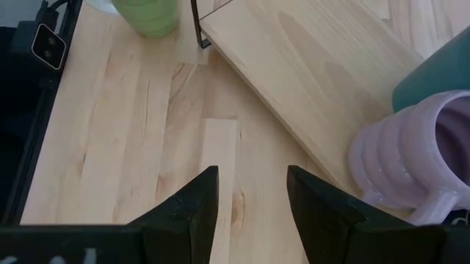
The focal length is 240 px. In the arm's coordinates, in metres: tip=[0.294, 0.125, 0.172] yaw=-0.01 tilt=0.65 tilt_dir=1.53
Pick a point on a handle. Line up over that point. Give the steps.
Handle: pixel (429, 215)
Going straight down, the gripper lands at: (238, 192)
Gap right in the image ~ 0.121 m
Gap up in the image ~ -0.021 m
Image right, in the arm's axes = (cos(yaw), sin(yaw)) = (cos(-0.01), sin(-0.01)) = (1.000, -0.010)
Image up, in the arm's axes = (-sin(yaw), cos(yaw)) = (0.010, 1.000)
Move = gap right * image right + gap up * image up = 0.121 * (1.000, -0.010) + (-0.021) * (0.010, 1.000) = (0.121, -0.022) m
Goal = tip + move = (0.294, 0.125) + (0.121, -0.022) = (0.415, 0.103) m
Distance to move = sqrt(0.121**2 + (-0.022)**2) = 0.123 m
Lined up before the move (within 0.02 m)? 0.123 >= 0.02, so no
